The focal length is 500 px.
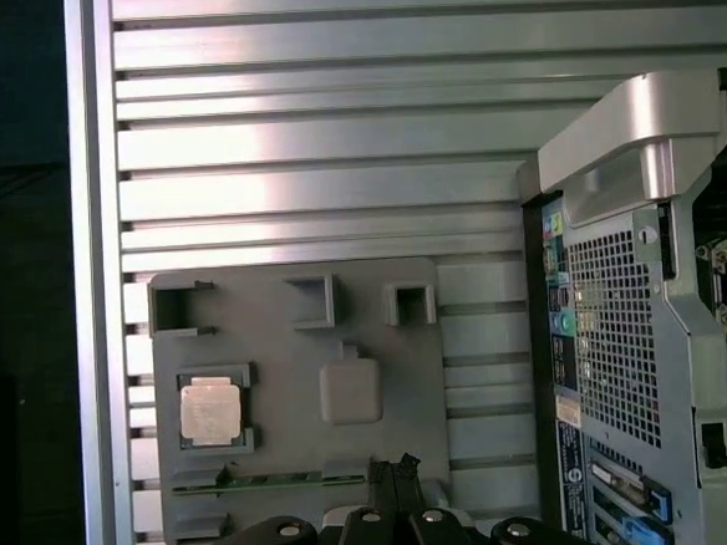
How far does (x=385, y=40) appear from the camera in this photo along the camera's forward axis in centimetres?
39.3

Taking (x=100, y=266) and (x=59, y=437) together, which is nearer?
(x=100, y=266)

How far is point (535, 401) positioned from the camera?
36.1 cm

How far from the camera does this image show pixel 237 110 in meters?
0.39

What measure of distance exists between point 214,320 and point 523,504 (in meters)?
0.28

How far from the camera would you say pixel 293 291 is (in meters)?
0.37

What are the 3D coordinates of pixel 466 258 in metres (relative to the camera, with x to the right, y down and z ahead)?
(0.080, -0.011, 0.386)

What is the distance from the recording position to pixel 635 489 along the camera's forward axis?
264 mm

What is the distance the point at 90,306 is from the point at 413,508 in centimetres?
34.1

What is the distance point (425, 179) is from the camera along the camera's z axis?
38.7 centimetres

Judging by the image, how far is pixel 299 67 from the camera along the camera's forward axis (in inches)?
15.39

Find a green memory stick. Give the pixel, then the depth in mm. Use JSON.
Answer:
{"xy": [276, 479], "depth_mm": 353}

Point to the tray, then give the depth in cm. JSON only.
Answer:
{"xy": [376, 306], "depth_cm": 37.6}

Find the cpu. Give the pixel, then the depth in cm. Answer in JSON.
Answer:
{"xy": [211, 411], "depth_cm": 35.1}

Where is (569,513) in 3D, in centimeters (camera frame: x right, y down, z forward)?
(15.2, 17.8, 35.6)

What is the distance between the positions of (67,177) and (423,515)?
1.35m

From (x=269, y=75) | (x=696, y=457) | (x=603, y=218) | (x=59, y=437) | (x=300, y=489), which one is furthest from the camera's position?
(x=59, y=437)

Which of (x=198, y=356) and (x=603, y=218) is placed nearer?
(x=603, y=218)

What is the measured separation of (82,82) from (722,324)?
521 millimetres

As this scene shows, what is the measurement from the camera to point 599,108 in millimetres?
252
